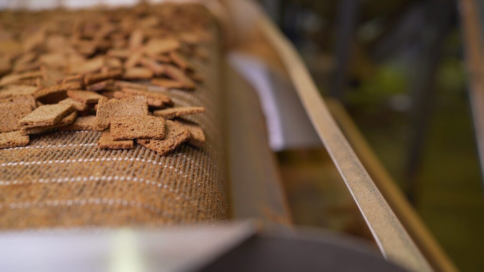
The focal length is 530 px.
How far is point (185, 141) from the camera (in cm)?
33.8
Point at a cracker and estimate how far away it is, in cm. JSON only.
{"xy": [47, 128], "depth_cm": 33.9}
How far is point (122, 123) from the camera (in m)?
0.336
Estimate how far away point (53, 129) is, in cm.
34.4
